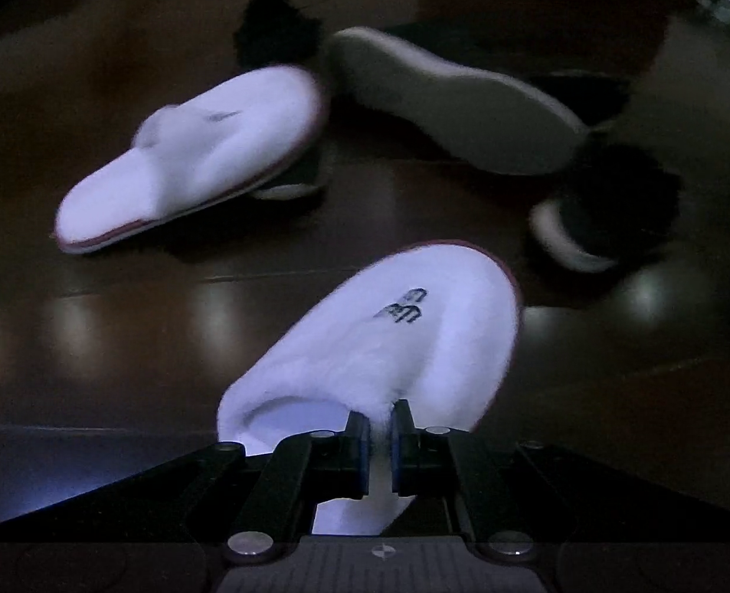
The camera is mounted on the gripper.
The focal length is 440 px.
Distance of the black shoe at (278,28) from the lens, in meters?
The camera is 0.390 m from the black shoe at (278,28).
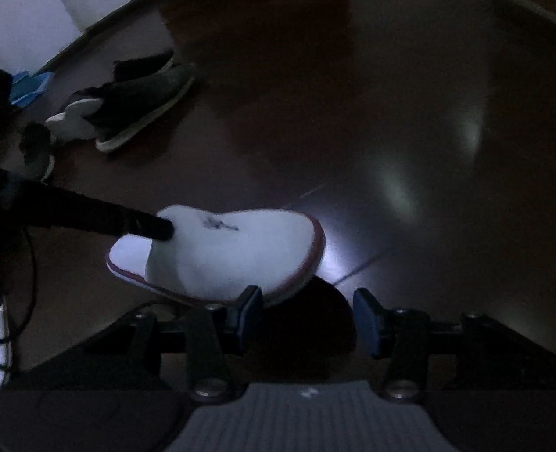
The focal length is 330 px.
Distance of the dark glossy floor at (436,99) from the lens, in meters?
The camera is 0.440 m from the dark glossy floor at (436,99).
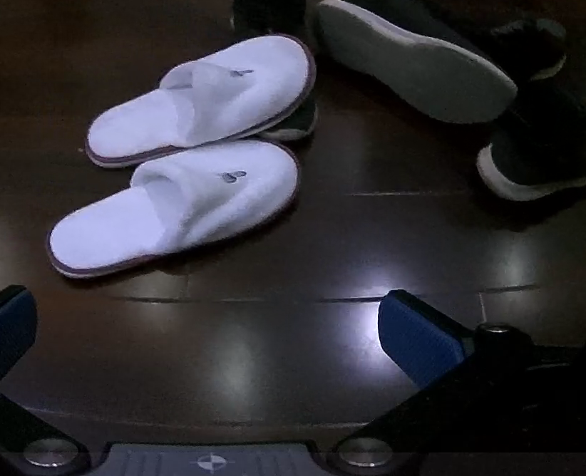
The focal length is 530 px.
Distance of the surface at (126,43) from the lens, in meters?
The camera is 0.677 m from the surface at (126,43).
